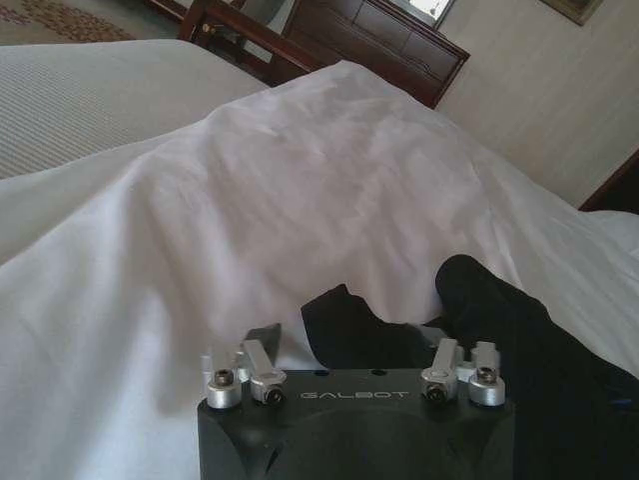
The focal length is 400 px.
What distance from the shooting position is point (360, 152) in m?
0.572

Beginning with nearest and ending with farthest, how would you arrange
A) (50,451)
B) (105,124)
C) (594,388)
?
(50,451) < (594,388) < (105,124)

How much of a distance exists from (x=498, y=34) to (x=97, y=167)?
10.749 feet

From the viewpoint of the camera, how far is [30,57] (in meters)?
0.673

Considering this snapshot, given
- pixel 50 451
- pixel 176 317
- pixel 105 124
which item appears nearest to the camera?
pixel 50 451

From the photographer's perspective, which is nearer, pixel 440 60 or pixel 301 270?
pixel 301 270

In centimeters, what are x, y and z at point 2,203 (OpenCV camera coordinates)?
(-17.5, -2.3, 21.5)

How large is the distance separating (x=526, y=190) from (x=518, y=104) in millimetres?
2481

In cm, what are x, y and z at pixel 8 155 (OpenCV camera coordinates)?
(-38.0, -11.0, 47.4)

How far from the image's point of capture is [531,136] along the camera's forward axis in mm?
3117

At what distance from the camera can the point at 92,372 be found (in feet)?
0.500

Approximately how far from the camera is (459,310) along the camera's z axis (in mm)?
319

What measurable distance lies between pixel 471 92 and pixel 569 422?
10.562 ft

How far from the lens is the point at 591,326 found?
0.477m

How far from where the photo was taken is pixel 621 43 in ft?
9.005

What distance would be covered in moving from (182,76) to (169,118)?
10.30 inches

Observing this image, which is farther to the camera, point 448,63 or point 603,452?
point 448,63

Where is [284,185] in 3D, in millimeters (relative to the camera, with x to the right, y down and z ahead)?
(-34, -54, 356)

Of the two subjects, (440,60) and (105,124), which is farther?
(440,60)

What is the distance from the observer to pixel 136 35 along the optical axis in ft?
7.971

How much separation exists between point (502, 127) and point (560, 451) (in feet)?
10.895

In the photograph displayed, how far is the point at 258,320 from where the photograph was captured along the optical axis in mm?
222

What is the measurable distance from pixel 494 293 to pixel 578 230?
0.737 meters
